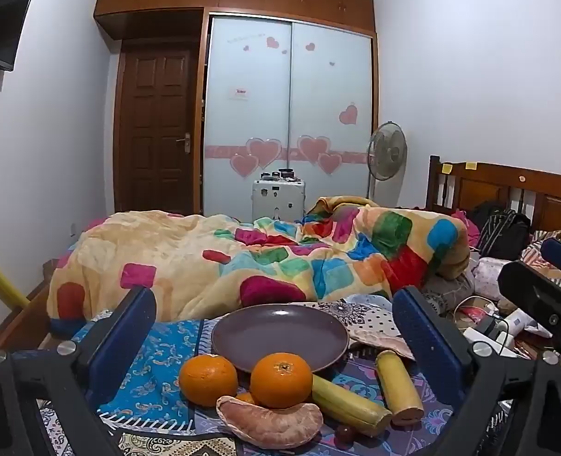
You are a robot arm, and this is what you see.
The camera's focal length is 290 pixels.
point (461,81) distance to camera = 1.31 m
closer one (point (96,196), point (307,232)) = point (307,232)
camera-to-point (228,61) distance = 1.95 m
